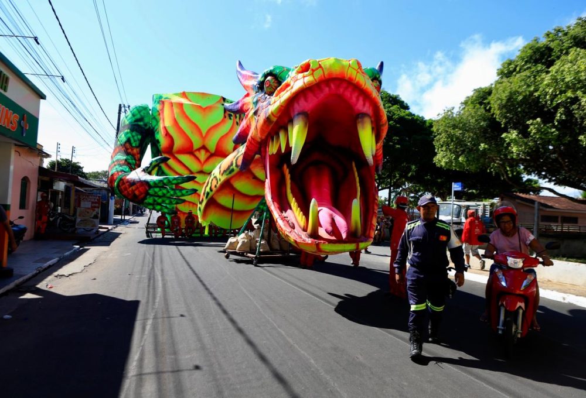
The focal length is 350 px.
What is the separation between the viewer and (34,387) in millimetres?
2338

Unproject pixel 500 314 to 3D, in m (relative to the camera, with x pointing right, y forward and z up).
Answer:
(1.90, 3.24, -1.06)

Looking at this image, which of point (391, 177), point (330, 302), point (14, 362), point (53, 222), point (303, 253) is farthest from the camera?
point (391, 177)

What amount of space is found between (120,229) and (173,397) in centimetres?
1844

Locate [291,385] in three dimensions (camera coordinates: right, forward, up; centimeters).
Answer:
(-1, 247, -130)

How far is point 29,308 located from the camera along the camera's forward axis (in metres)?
4.18

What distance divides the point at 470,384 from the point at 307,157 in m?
3.24

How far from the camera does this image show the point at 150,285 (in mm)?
5426

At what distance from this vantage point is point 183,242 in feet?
40.9

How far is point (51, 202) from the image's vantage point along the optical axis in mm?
14688

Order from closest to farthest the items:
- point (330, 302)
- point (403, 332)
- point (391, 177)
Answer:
point (403, 332), point (330, 302), point (391, 177)

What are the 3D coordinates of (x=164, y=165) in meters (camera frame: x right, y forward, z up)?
(-4.80, 13.21, 1.26)

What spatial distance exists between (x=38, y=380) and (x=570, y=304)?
659 centimetres

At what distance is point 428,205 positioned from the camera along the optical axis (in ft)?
10.7

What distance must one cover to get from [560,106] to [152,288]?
9465 mm

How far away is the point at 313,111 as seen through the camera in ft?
14.2

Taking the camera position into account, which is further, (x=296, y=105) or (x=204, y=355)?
(x=296, y=105)

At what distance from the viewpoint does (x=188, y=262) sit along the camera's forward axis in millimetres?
7801

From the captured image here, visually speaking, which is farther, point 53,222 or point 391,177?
point 391,177

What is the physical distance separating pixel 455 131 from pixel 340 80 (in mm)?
8511

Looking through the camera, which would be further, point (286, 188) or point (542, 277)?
point (542, 277)

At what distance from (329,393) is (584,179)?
37.5ft

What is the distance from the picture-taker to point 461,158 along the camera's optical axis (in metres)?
11.0
